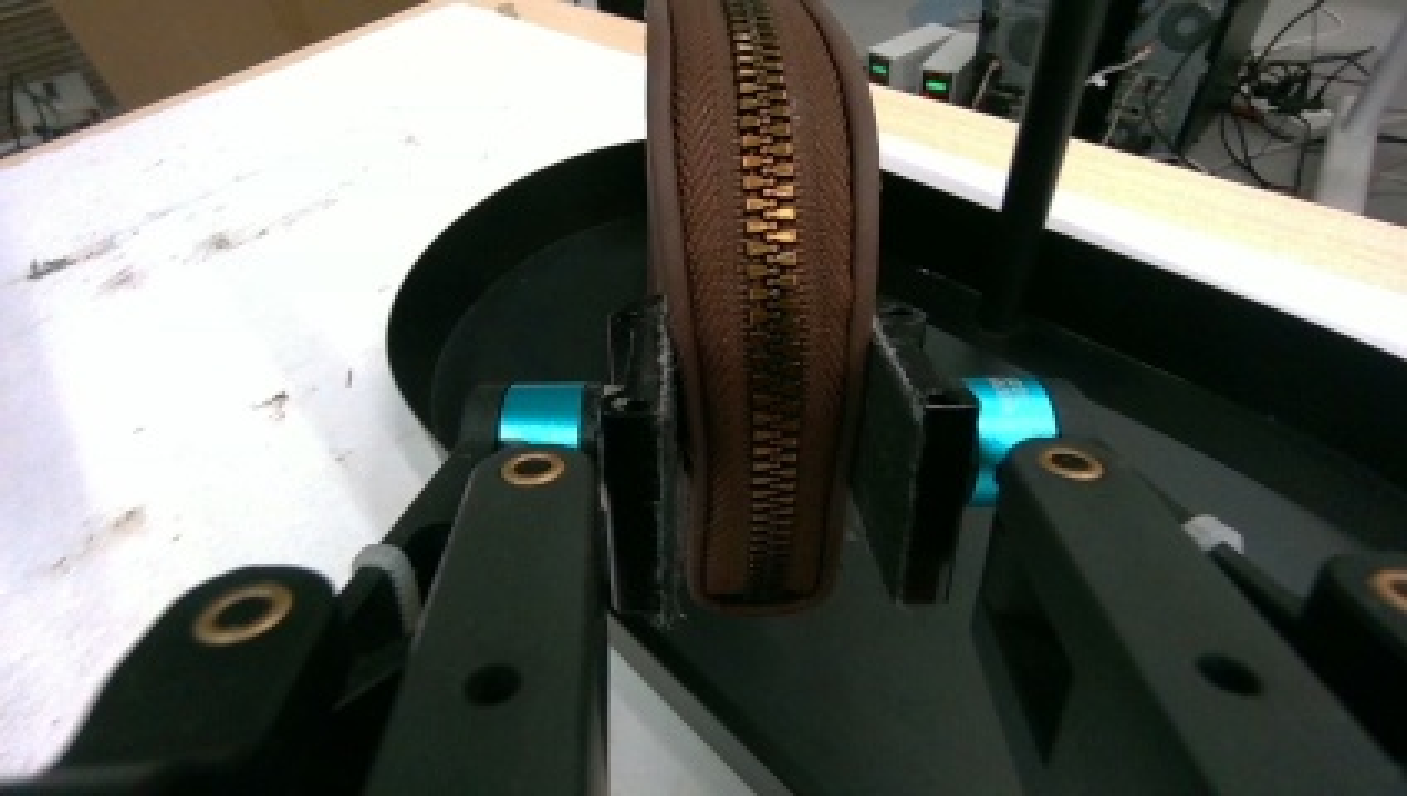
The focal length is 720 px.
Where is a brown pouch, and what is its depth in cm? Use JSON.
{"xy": [764, 150], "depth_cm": 8.7}
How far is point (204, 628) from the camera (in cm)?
5.3
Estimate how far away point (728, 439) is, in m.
0.10
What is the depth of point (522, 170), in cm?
31.7
